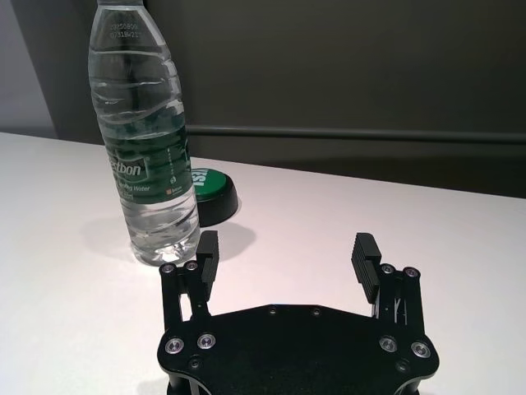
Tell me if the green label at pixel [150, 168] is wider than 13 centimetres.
No
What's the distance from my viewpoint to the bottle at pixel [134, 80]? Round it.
21 centimetres
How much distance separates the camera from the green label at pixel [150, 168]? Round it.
23 centimetres
